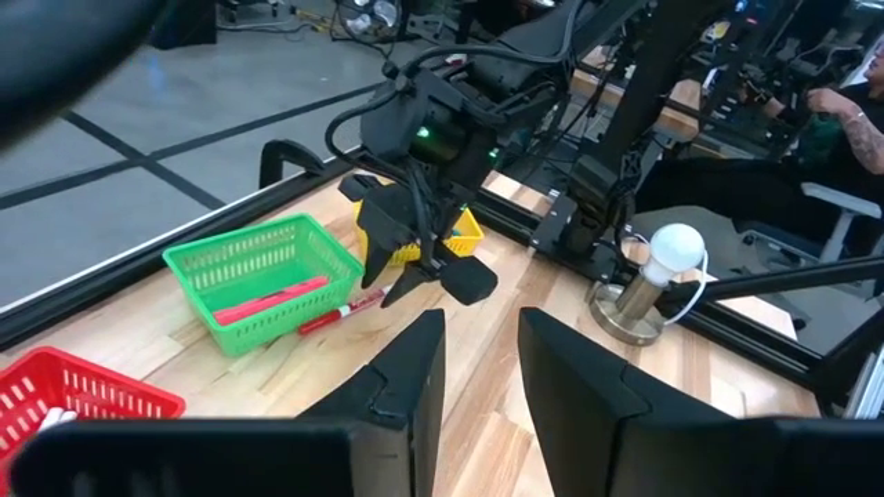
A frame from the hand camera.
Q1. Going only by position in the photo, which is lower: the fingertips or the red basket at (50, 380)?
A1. In the photo, the red basket at (50, 380) appears lower than the fingertips.

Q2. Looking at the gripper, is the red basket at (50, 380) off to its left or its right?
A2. The answer is left.

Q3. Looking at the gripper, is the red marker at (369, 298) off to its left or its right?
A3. The answer is left.

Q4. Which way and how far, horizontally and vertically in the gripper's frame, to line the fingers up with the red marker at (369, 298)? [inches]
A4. Go 3.7in left and 6.3in down.

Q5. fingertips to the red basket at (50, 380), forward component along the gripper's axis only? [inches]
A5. Around 6.4in forward.

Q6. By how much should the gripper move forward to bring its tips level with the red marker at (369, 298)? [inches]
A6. Around 13.8in forward.

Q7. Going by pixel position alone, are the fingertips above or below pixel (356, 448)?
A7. In the image, the fingertips are above pixel (356, 448).

